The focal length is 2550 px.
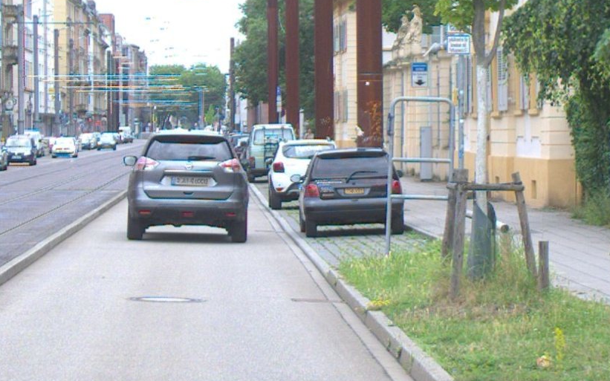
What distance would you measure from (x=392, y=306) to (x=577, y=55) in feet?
50.4

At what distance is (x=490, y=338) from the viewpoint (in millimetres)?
18898

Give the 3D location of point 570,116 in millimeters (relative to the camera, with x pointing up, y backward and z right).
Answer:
(1356, -47615, 4904)

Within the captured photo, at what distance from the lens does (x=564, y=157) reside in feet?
158

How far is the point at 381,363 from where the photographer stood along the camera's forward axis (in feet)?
60.9

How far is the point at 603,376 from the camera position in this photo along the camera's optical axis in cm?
1641

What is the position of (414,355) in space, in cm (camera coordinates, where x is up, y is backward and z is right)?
(-118, -1851, 79)

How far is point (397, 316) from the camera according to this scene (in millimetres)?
22167

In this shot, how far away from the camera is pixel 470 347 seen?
18.7 metres

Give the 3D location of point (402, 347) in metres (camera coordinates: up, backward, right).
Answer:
(-1.22, -20.04, 0.76)

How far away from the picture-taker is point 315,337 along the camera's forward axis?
67.4 ft

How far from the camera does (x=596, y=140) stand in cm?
4732

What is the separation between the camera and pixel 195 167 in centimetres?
3725
